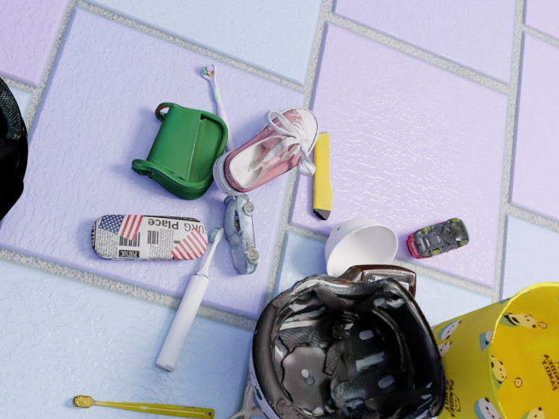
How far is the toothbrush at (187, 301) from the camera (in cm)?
92.8
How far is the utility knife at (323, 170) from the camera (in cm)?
105.6
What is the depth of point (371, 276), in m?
0.954
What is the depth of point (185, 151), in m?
0.930
